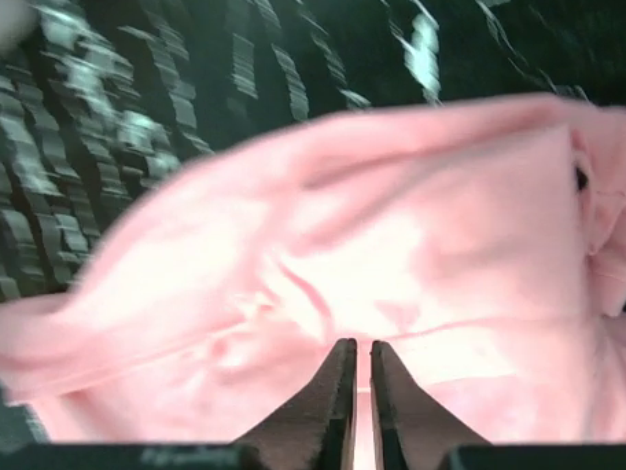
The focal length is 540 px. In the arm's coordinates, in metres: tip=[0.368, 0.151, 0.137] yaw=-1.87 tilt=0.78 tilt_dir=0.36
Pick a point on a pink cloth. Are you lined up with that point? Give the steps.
Pink cloth: pixel (427, 230)
Spot straight below the gripper: (490, 270)
Error right in the picture ≈ -0.029 m
Error up in the picture ≈ 0.016 m
Picture right, in the arm's axes = (cos(yaw), sin(yaw)) = (cos(-1.87), sin(-1.87)) = (-0.295, -0.956)
Picture up, in the arm's axes = (-sin(yaw), cos(yaw)) = (0.956, -0.295)
Move = error right * picture right + error up * picture up = -0.029 * (-0.295, -0.956) + 0.016 * (0.956, -0.295) = (0.024, 0.023) m
New position = tip + move = (0.368, 0.151) + (0.024, 0.023) = (0.392, 0.174) m
Distance to move = sqrt(0.024^2 + 0.023^2) = 0.033 m
Lined up (within 0.02 m)? 0.033 >= 0.02, so no
